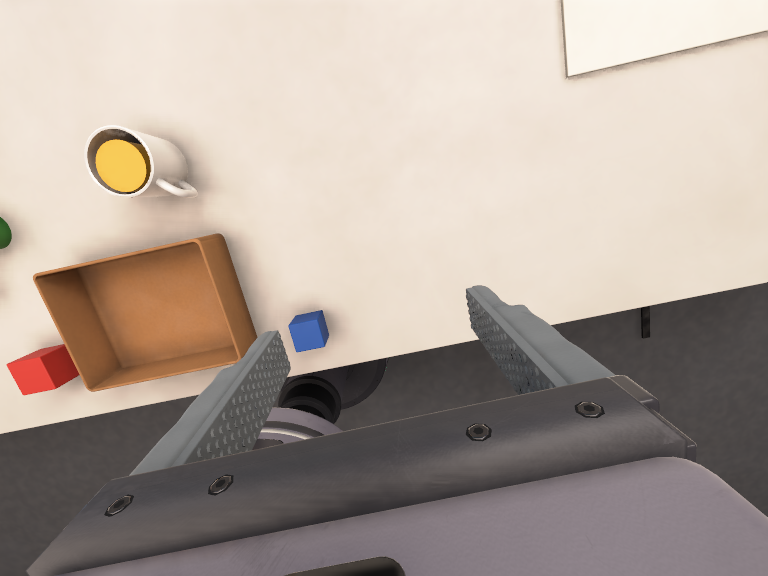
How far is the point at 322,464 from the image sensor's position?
0.214 ft

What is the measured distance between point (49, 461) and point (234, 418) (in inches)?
86.68

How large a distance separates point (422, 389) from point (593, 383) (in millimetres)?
1483

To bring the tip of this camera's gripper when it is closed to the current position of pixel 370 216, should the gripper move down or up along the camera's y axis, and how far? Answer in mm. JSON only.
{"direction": "up", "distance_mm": 139}

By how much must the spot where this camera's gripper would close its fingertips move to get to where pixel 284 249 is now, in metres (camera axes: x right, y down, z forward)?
(-0.162, -0.087, 0.389)

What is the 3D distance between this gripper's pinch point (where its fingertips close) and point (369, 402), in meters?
1.403

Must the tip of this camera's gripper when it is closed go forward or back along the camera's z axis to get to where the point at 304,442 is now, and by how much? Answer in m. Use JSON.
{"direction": "back", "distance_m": 0.112}

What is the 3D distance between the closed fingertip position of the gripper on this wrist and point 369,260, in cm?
40.1

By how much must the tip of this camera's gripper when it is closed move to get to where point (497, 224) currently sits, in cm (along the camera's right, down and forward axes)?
(19.2, -12.7, 38.0)

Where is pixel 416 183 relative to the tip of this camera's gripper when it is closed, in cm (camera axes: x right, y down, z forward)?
(5.6, -18.9, 36.3)

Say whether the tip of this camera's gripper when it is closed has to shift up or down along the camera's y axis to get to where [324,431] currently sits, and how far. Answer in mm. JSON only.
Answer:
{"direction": "down", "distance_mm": 223}

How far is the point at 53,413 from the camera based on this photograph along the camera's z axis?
0.650 metres

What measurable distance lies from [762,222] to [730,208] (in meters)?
0.063

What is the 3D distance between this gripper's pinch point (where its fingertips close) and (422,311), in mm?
425

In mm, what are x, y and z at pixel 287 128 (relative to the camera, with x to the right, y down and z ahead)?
(-148, -245, 525)

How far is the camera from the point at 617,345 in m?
1.438

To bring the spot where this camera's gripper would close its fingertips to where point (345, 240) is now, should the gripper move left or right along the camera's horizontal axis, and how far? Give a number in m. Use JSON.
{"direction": "left", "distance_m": 0.060}

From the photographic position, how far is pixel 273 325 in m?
0.608

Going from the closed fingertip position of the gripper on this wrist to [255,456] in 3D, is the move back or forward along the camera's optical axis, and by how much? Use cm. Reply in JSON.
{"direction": "back", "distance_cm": 11.3}

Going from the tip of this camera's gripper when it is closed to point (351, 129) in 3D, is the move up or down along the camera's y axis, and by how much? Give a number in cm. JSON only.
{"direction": "up", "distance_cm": 26.6}
